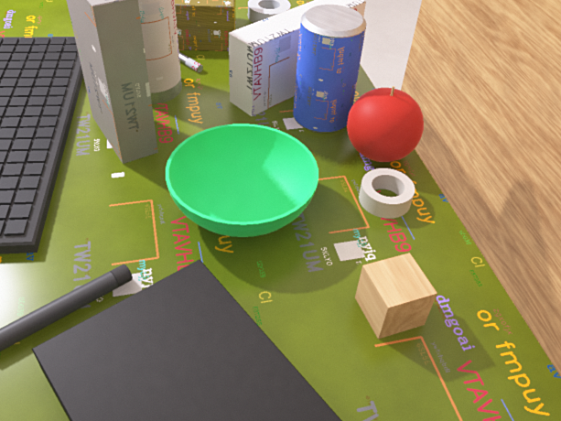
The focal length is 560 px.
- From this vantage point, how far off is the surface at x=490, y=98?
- 0.847 metres
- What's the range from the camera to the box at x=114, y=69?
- 0.497 metres
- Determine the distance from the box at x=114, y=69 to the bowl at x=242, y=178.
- 0.156 metres
